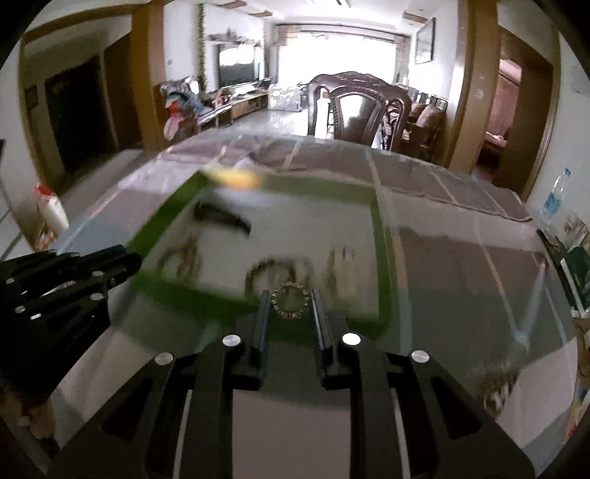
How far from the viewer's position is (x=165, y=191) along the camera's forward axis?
0.425 m

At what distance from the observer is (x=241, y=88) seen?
3.733 metres

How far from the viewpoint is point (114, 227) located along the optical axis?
338 mm

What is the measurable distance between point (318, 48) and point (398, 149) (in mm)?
5284

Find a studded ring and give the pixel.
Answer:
(290,304)

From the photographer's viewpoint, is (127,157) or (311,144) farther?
(127,157)

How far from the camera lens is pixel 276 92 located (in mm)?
4047

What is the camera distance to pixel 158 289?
200 mm

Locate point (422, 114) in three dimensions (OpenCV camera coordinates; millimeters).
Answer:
(1534, -1470, 2054)

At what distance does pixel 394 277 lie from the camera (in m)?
0.277

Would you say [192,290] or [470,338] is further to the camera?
[470,338]

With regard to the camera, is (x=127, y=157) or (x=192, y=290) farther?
(x=127, y=157)

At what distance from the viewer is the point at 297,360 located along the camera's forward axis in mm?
201

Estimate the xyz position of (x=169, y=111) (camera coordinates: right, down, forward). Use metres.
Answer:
(-1.613, -1.690, 2.327)

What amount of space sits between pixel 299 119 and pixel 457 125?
2813 mm

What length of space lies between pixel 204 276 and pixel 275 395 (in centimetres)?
16.4

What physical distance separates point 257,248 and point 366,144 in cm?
81.2

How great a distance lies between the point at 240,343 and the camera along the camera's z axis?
0.245ft

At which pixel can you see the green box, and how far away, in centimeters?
(379, 236), 24.4 centimeters
